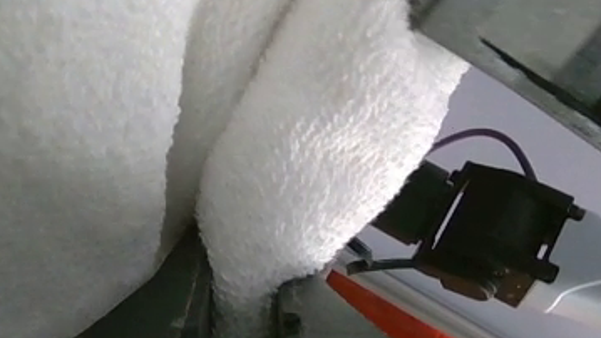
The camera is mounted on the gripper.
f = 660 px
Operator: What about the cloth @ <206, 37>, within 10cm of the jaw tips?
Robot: yep
